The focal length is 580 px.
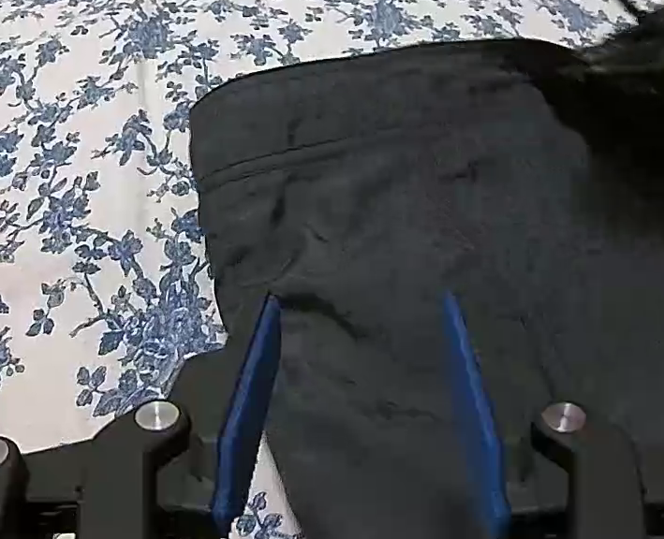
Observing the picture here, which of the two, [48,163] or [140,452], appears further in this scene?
[48,163]

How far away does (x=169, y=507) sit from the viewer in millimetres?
70

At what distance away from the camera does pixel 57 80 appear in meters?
0.390

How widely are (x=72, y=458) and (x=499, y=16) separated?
1.821 feet

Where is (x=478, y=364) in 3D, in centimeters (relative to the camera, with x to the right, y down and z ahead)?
(2.5, 1.7, 9.6)

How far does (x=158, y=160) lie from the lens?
1.099 feet

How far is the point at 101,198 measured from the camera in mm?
313

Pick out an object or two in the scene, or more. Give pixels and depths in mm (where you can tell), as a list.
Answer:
- blue-flowered bedspread (1,146): 340 mm
- large dark grey garment (565,251)

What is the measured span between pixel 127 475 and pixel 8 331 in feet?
0.729

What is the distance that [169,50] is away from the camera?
42.8 cm

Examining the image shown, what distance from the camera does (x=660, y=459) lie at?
0.072 meters

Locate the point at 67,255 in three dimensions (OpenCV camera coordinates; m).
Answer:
(-0.140, -0.003, 0.285)

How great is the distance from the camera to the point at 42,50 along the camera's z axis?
41.4 cm

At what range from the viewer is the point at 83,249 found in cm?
28.8

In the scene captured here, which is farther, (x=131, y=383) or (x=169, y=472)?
(x=131, y=383)

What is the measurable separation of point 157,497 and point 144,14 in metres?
0.484

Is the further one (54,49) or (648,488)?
(54,49)

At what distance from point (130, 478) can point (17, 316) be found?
22.7cm
